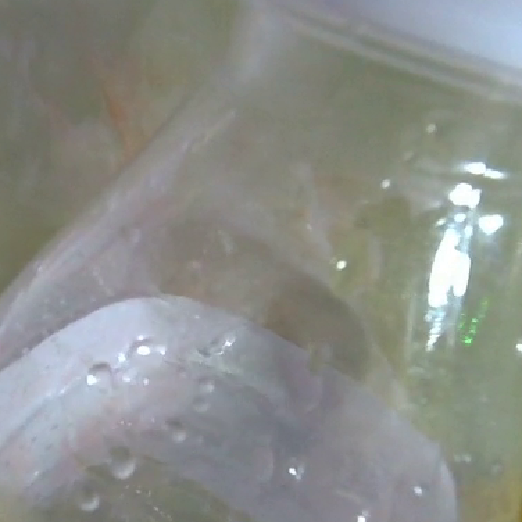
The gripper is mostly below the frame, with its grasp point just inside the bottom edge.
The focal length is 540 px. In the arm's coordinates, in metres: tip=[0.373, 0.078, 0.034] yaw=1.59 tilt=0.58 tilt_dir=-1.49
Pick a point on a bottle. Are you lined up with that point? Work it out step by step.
Bottle: pixel (240, 406)
Spot straight below the gripper: (259, 434)
Offset right in the image ≈ 0.002 m
Offset up in the image ≈ 0.016 m
Image right, in the arm's axes = (cos(yaw), sin(yaw)) = (cos(1.59), sin(1.59)) = (-0.019, 1.000)
Image up, in the arm's axes = (-sin(yaw), cos(yaw)) = (-1.000, -0.019)
Move = offset right × image right + offset up × image up = 0.002 × (-0.019, 1.000) + 0.016 × (-1.000, -0.019) = (-0.016, 0.002) m
Goal = tip + move = (0.373, 0.078) + (-0.016, 0.002) = (0.357, 0.080) m
Distance to move = √((-0.016)² + 0.002²) = 0.016 m
Lined up (within 0.02 m)? 0.016 < 0.02, so yes
